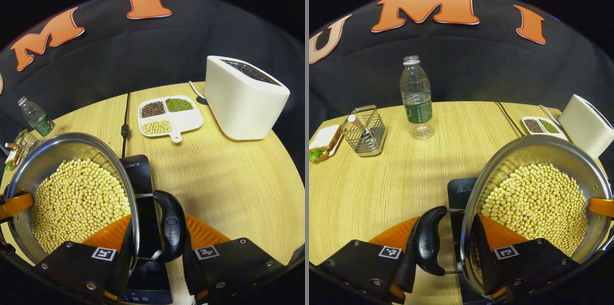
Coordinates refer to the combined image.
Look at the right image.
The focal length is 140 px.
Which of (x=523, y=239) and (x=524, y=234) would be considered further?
(x=524, y=234)

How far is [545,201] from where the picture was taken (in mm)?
170

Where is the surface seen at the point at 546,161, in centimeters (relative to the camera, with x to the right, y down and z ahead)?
(15.8, 1.9, 21.5)

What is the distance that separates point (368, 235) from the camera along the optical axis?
14.5 cm

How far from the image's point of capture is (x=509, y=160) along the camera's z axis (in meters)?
0.18

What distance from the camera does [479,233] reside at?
0.09 meters

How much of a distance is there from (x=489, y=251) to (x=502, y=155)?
120 mm

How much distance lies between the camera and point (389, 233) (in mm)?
82

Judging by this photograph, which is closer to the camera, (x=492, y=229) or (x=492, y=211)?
(x=492, y=229)

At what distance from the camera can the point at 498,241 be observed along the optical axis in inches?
3.05

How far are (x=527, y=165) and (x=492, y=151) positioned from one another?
0.324ft

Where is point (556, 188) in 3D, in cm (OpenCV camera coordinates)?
(16.7, 6.6, 18.4)

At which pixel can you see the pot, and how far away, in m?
[539,203], 0.167 m

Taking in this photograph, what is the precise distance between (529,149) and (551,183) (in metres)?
0.08

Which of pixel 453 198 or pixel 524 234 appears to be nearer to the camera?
pixel 524 234

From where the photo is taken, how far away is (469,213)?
108mm

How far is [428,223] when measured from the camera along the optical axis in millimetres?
103

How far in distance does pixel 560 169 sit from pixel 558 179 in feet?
0.11
